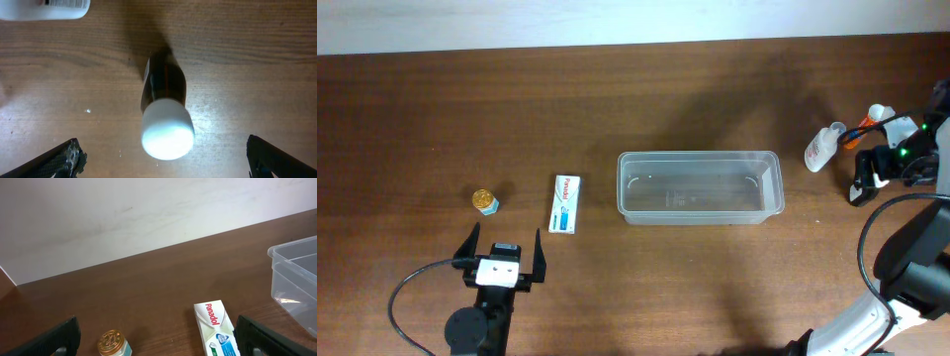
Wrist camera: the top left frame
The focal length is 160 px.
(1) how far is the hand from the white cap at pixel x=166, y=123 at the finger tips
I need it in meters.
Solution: Approx. 0.024 m
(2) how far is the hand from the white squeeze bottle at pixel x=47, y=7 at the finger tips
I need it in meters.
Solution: Approx. 0.103 m
